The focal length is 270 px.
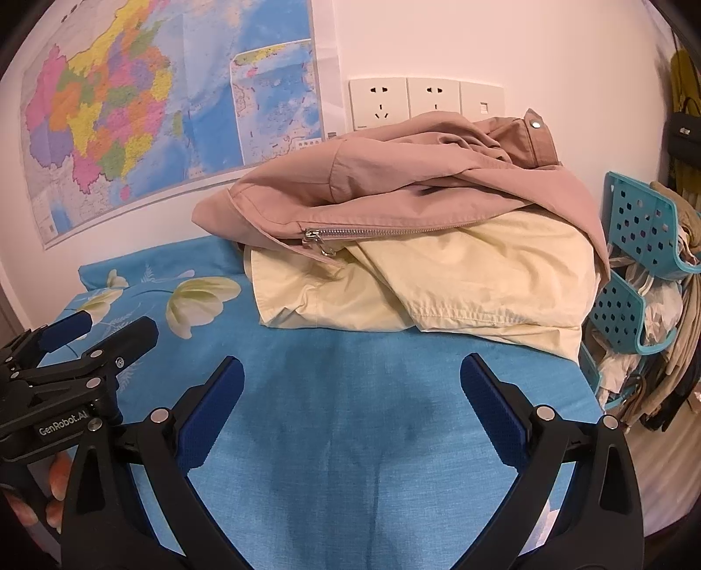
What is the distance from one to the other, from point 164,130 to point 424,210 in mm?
400

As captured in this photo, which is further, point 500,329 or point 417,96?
point 417,96

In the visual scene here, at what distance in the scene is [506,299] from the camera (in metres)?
0.176

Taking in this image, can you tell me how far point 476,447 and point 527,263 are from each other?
0.141 metres

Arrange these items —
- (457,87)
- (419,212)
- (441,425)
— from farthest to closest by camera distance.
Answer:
(457,87), (419,212), (441,425)

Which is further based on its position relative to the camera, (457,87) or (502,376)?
(457,87)

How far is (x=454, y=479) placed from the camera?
4.79 inches

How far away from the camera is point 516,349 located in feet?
0.646

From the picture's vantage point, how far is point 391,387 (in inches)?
7.40

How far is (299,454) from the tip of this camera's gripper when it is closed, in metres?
0.084

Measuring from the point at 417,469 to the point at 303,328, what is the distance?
0.165 meters

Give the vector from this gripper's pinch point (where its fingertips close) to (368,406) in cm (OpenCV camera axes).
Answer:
(0.9, 4.9, 4.7)

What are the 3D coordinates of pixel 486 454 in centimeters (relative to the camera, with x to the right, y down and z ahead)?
(8.5, 10.8, 13.1)

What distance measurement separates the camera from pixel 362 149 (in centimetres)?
18.7

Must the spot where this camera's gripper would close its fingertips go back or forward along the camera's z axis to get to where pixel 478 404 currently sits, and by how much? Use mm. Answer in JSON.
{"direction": "back", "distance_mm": 40}

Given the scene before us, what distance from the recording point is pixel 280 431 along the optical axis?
162mm

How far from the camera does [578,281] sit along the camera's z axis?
172mm

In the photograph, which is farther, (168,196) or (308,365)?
(168,196)

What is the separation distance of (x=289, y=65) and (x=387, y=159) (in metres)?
0.233

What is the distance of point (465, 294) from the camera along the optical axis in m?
0.183

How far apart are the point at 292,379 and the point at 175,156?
14.68 inches

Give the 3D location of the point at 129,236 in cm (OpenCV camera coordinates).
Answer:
(-43.9, -9.5, 38.1)

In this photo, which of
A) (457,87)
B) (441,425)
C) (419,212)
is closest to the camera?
(441,425)

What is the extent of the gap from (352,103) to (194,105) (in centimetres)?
23.0

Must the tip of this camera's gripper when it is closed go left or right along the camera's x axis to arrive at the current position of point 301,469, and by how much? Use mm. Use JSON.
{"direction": "left", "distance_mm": 34}

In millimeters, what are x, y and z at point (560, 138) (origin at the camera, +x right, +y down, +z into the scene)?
(349, -247, 301)

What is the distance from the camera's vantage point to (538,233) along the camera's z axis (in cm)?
18.0
